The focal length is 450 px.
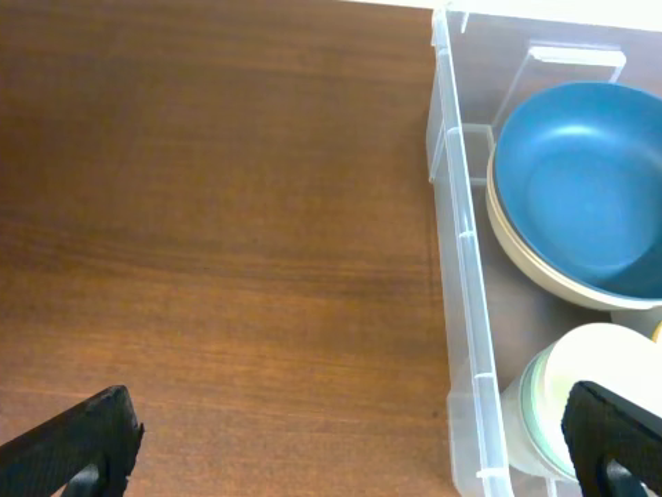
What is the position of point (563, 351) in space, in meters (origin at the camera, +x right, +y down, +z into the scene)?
(0.125, 0.055, 0.232)

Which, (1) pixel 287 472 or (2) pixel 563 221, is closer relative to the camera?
(1) pixel 287 472

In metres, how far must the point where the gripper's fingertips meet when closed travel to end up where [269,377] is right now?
0.26

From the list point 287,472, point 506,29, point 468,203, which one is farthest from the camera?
point 506,29

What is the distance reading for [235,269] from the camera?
0.39 metres

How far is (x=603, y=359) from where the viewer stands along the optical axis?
229 mm

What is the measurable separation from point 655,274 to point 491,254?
0.13m

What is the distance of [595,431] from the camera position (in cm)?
8.2

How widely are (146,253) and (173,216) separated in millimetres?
42

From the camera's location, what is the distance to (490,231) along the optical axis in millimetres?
411

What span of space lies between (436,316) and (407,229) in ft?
0.28

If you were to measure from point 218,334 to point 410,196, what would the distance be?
0.21m

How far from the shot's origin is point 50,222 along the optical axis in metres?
0.41

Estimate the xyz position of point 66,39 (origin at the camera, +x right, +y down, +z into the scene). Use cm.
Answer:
(-30.7, -24.4, 53.6)

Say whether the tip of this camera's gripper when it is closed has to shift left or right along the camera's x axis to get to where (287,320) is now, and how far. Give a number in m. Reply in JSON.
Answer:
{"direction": "left", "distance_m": 0.039}

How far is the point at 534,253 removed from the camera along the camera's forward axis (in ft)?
1.07

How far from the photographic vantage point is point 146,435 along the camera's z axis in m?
0.32

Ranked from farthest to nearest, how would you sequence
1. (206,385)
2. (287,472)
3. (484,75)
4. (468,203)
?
1. (484,75)
2. (206,385)
3. (287,472)
4. (468,203)

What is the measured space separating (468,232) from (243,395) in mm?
203

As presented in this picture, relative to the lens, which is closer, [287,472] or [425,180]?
[287,472]

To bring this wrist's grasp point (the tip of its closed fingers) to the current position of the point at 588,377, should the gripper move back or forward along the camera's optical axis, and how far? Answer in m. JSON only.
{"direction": "forward", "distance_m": 0.131}

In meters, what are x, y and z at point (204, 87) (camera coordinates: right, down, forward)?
(-0.138, -0.177, 0.500)

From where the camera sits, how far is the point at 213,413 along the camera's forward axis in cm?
33.0

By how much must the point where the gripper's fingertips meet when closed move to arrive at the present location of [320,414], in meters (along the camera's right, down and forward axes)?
(-0.012, 0.088, 0.235)

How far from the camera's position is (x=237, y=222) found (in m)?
0.41

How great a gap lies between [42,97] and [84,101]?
1.81 inches

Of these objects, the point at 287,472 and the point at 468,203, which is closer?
the point at 468,203
